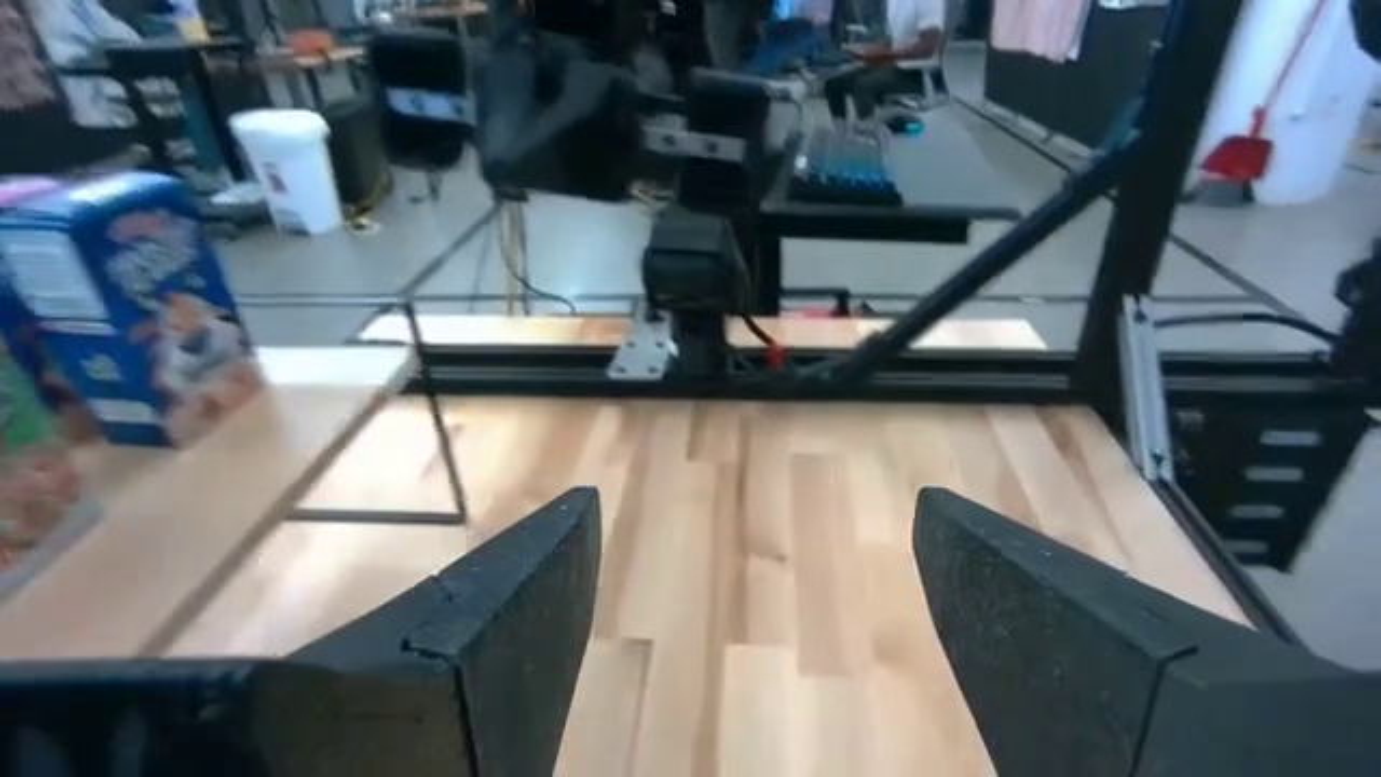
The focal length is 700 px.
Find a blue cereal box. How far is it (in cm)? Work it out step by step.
Position in the image: (113, 270)
Edges: (78, 184), (184, 444)
Span in pixels = sqrt((184 - 78)**2 + (444 - 184)**2) = 281 px
Real span ~ 13.0 cm
Depth = focal length * real span / span in pixels = 700 * 13.0 / 281 = 32.4 cm
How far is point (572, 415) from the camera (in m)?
0.642
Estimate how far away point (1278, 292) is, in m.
2.852
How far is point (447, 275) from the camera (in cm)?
327.0
